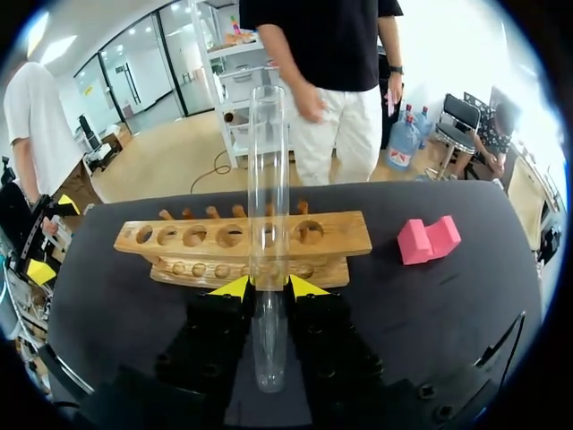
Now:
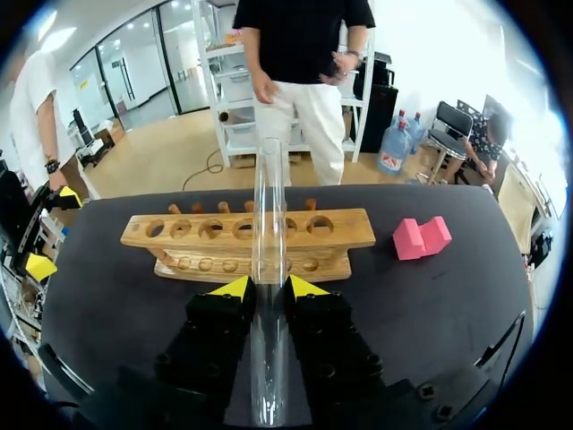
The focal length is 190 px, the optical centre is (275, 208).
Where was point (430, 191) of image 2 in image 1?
[438, 188]
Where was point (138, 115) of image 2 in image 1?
[145, 118]
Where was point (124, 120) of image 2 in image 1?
[131, 124]
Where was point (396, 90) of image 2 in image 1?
[402, 84]
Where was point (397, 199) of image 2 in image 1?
[403, 197]
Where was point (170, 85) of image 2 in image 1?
[175, 88]
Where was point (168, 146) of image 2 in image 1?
[176, 148]
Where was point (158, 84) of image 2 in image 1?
[163, 87]
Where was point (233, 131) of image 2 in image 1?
[239, 131]
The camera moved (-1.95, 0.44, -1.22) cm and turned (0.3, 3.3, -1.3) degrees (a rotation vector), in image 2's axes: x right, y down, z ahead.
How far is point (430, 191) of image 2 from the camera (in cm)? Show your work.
Match in image 1: (438, 188)
Lens distortion: too large to triangulate
Depth ≈ 28.5 cm
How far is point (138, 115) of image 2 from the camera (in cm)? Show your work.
Match in image 1: (145, 118)
Lens distortion: too large to triangulate
Depth ≈ 310.6 cm
